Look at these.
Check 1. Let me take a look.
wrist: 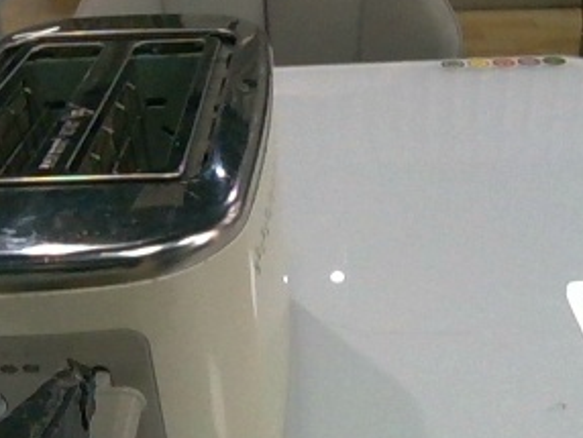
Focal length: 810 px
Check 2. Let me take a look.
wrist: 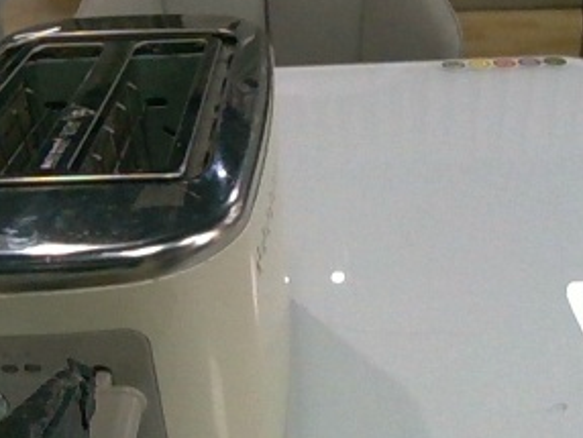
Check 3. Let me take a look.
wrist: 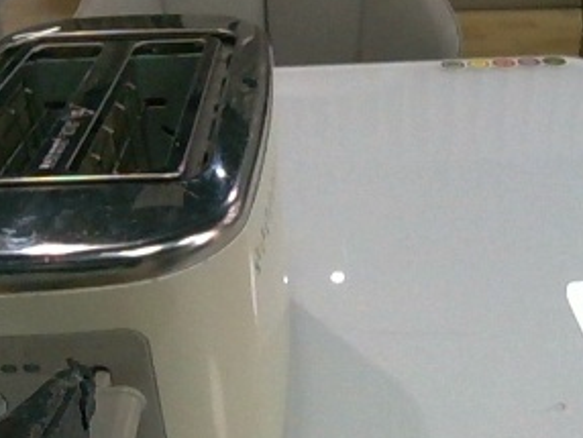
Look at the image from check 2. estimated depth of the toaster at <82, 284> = 259 mm.
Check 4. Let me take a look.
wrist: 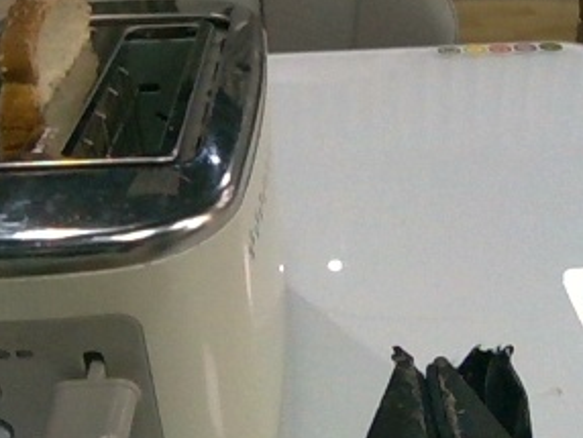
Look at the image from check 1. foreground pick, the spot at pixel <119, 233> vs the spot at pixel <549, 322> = The spot at pixel <119, 233>.
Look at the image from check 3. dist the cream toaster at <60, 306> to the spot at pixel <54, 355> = 21 mm.
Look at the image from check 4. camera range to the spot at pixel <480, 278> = 541 mm.
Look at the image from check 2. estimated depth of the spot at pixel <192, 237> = 268 mm.
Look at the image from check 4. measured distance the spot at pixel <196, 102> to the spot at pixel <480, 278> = 279 mm.
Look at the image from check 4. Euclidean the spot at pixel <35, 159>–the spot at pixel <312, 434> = 216 mm.
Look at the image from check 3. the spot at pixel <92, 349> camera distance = 272 mm.
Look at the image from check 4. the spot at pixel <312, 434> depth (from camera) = 433 mm.
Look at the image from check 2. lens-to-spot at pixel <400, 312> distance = 527 mm.
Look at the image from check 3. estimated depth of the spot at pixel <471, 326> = 513 mm.
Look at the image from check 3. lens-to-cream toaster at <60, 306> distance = 262 mm.
